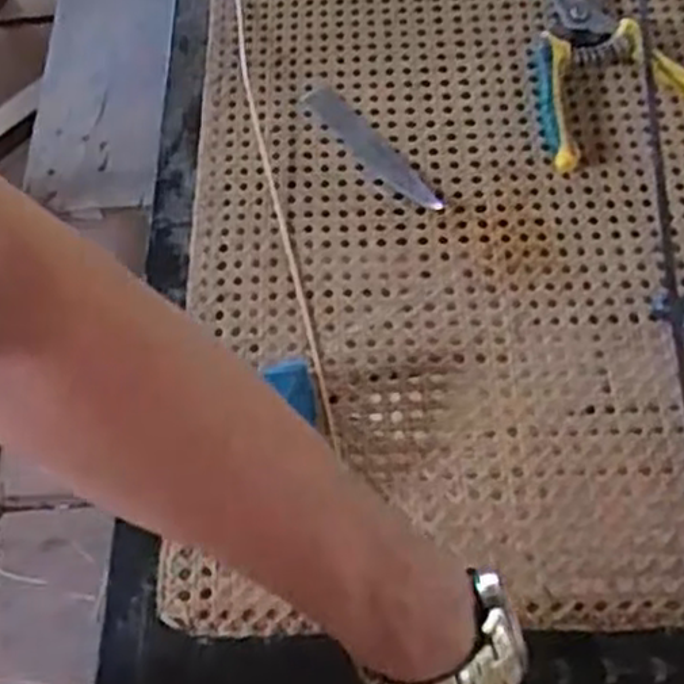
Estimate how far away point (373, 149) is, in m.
0.684
